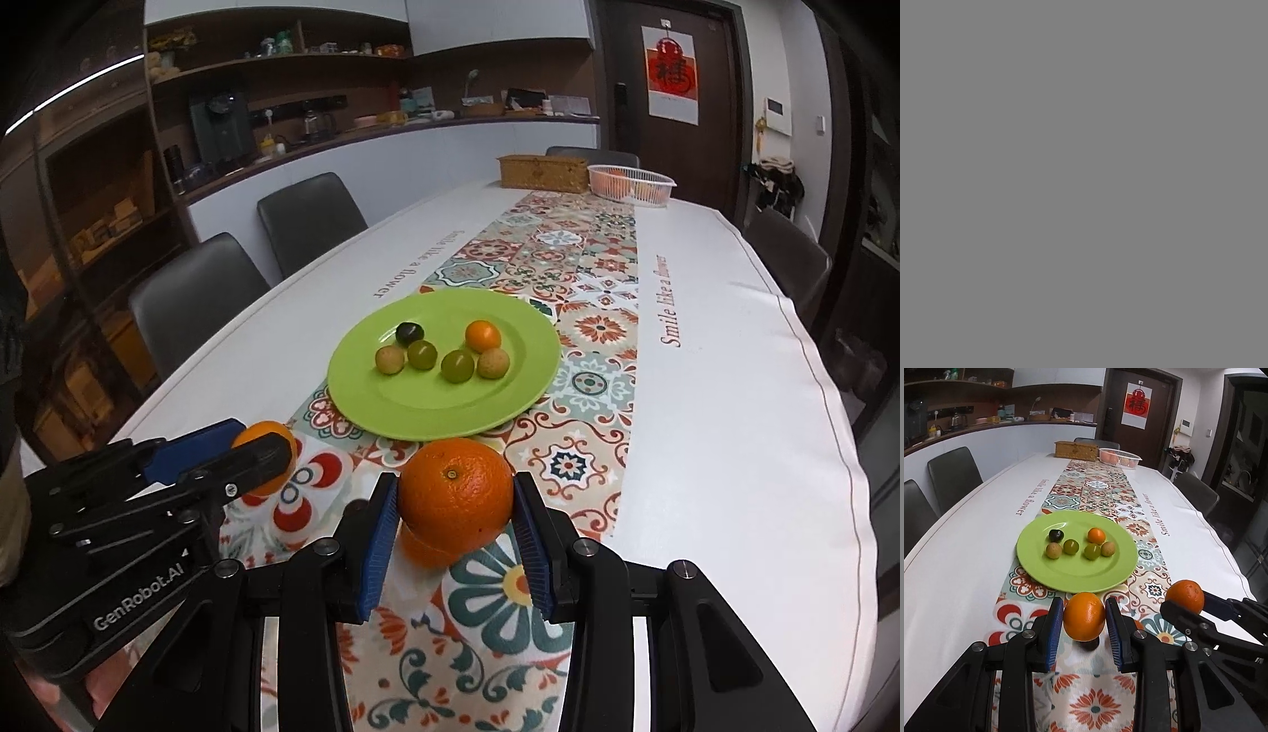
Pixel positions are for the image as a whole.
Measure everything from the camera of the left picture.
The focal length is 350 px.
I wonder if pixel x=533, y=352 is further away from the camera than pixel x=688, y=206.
no
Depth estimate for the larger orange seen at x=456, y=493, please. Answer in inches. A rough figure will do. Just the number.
4
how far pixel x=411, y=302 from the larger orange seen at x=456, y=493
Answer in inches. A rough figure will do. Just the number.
13
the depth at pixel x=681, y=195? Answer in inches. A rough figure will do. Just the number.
65
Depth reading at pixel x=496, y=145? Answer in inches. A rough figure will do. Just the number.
63
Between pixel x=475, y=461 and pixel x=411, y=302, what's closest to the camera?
pixel x=475, y=461
